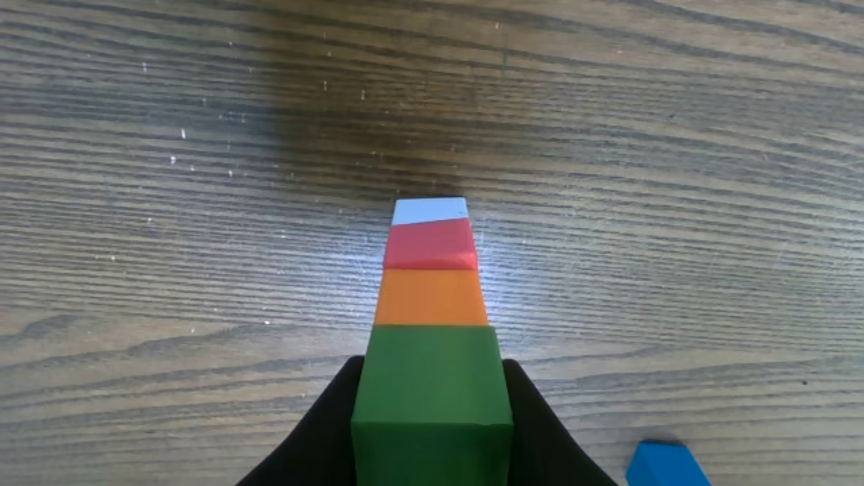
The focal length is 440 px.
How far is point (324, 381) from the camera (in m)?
0.200
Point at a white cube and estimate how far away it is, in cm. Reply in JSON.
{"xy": [429, 211], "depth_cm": 15.1}
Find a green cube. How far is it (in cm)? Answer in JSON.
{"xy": [434, 392], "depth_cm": 7.9}
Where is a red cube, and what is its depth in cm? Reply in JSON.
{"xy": [434, 246], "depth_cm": 12.6}
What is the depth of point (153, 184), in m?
0.162
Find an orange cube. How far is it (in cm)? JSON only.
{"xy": [429, 297], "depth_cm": 10.5}
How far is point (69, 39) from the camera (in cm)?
14.3
